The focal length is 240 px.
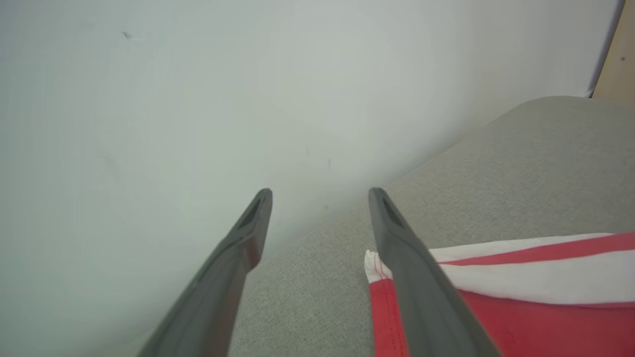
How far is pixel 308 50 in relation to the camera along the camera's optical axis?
33.7cm

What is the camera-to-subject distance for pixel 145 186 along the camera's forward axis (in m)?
0.307

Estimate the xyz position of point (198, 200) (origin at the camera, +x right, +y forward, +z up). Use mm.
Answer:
(-172, 347, -16)

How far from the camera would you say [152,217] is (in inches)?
12.86

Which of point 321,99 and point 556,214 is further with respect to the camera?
point 321,99

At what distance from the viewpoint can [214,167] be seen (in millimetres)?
341

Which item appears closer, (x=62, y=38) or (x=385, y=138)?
(x=62, y=38)

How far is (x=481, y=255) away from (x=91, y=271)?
0.475m

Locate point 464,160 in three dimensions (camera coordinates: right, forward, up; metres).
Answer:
(0.226, 0.365, 0.044)

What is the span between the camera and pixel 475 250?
0.226 metres

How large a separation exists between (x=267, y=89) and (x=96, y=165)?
22.8 cm

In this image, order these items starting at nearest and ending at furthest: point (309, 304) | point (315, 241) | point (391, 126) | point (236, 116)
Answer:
point (309, 304) < point (315, 241) < point (236, 116) < point (391, 126)

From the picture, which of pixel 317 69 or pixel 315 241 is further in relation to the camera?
pixel 317 69

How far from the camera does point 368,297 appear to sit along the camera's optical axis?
0.211m

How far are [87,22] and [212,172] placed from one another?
0.665ft

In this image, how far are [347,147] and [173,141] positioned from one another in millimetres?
274

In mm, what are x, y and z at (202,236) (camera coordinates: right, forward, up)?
(-179, 372, -74)

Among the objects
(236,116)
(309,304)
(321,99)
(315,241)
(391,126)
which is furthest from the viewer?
(391,126)

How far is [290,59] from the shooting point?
0.331 metres

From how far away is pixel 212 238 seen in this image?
1.252 feet

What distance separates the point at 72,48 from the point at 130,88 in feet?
0.196

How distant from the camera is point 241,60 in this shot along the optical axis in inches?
11.93

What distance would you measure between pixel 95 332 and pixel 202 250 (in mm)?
203
